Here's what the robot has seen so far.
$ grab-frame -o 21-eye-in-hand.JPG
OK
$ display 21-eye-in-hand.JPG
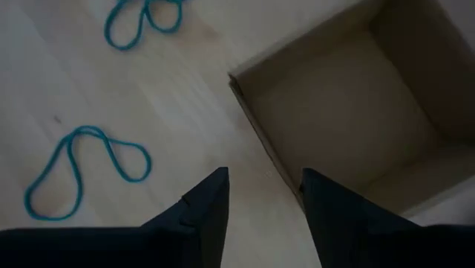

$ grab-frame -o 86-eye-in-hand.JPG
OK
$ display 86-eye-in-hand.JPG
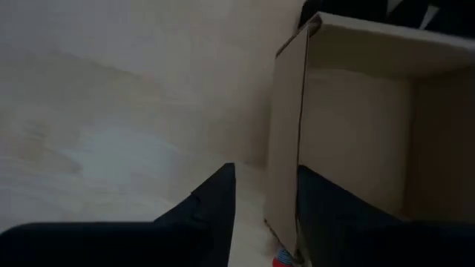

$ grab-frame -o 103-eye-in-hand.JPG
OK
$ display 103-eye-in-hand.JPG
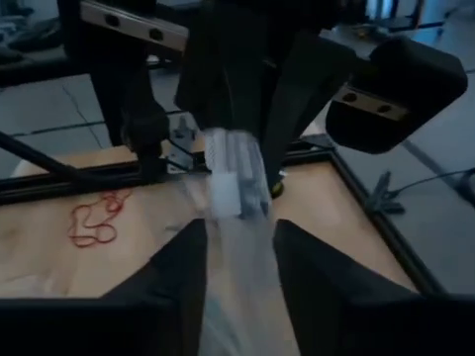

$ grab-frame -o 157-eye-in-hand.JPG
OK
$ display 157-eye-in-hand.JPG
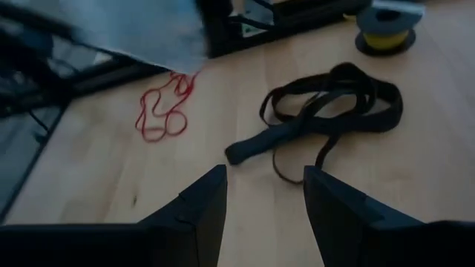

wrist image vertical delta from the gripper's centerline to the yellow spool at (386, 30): Up: 2.8in
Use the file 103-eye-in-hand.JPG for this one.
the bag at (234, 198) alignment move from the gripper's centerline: Left: 0.0in, up: 0.3in
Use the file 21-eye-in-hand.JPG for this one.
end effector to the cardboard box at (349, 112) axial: 2.6in
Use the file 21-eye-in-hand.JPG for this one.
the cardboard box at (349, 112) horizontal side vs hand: Right
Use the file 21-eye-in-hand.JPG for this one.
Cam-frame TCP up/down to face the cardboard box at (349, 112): Up
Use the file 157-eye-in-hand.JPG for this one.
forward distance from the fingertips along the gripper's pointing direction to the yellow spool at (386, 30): 8.2in
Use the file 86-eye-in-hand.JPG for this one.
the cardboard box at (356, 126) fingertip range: 4.2in
